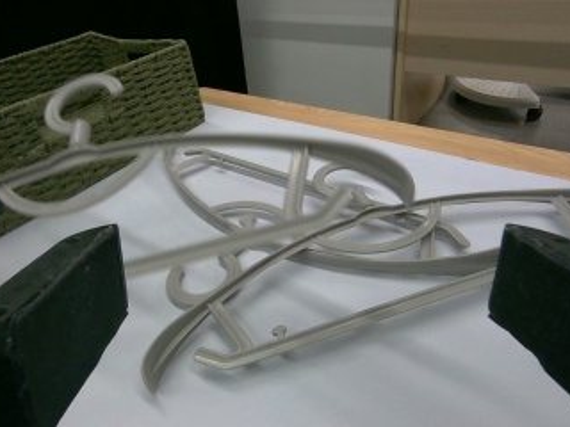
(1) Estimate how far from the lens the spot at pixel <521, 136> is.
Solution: About 160.8 centimeters from the camera.
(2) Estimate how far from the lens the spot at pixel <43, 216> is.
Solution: About 43.1 centimeters from the camera.
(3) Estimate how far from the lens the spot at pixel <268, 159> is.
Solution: About 48.3 centimeters from the camera.
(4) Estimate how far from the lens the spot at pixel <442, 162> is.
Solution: About 43.4 centimeters from the camera.
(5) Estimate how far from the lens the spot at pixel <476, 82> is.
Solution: About 175.2 centimeters from the camera.
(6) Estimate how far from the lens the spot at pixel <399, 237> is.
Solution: About 34.7 centimeters from the camera.
